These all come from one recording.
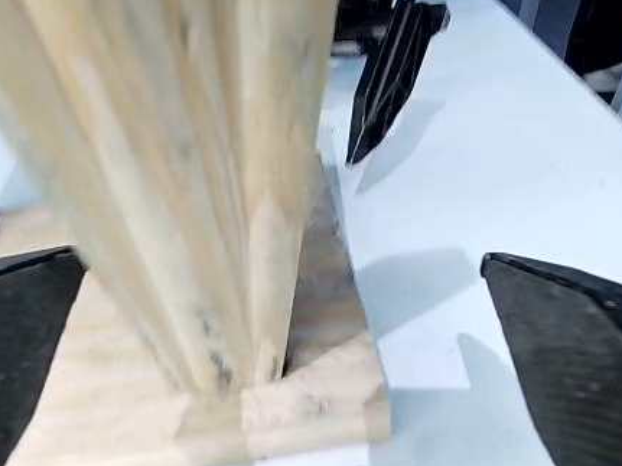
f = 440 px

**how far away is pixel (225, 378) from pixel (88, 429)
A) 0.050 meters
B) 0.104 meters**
A

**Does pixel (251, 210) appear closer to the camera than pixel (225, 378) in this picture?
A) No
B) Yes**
B

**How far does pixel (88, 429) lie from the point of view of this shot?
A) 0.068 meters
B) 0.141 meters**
B

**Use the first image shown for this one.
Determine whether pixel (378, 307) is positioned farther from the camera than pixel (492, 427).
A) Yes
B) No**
A

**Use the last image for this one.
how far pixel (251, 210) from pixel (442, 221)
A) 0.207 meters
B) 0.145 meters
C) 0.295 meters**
B

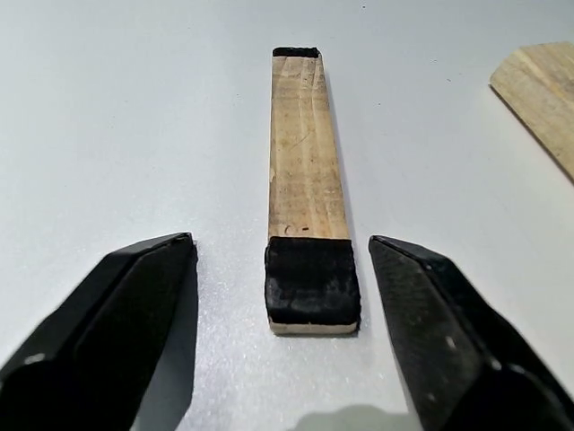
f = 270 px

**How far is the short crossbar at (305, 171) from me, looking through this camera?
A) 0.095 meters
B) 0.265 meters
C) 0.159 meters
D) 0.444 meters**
A

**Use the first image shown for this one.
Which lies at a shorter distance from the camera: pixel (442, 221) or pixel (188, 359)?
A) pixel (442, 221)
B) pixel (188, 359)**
B

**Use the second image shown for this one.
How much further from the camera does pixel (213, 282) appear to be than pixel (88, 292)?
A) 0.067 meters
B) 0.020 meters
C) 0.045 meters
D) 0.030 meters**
D

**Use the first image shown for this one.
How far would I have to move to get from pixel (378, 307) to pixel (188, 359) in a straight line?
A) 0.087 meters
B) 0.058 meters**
A

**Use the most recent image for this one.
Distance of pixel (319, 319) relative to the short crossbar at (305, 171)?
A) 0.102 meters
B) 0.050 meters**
B

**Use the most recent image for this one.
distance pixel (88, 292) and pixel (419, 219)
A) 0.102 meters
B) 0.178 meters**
A

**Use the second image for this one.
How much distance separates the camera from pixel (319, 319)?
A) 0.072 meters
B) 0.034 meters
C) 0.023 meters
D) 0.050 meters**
A

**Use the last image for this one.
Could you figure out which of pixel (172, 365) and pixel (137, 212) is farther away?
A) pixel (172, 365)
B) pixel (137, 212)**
B

